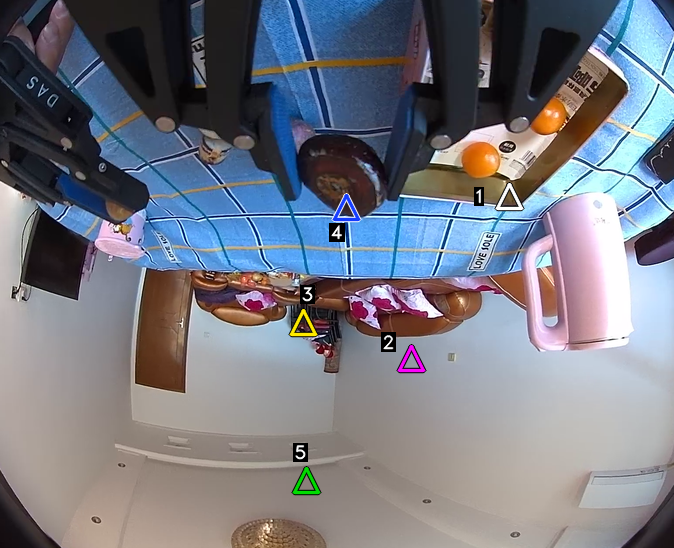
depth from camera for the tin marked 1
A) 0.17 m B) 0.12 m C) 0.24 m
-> C
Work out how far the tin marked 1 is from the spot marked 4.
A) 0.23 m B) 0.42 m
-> A
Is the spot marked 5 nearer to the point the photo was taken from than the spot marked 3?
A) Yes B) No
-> A
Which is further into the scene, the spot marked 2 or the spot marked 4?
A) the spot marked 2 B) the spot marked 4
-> A
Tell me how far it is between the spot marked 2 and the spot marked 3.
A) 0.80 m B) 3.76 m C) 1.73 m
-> C
